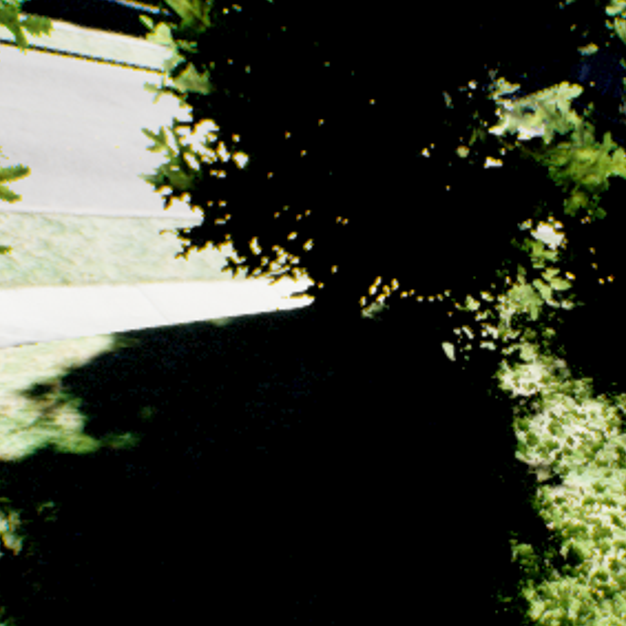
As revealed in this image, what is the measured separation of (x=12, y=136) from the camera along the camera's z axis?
13.1 m

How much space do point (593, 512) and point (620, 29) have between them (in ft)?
21.3

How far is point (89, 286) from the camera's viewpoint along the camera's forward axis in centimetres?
897

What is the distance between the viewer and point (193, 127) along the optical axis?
20.6 ft

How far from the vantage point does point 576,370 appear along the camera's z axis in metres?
7.10

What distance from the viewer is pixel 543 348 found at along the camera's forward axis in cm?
762

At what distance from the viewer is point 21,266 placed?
9.00 meters

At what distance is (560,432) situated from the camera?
19.8ft

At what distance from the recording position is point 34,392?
5.46 m

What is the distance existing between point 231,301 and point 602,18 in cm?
560

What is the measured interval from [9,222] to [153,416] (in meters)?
5.49

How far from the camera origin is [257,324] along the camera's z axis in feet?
22.6

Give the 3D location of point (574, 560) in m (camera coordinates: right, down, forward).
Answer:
(1.80, 1.71, 4.46)

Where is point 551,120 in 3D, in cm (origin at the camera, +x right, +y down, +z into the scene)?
(245, -192, 719)

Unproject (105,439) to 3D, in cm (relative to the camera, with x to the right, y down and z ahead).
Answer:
(-134, 89, 510)
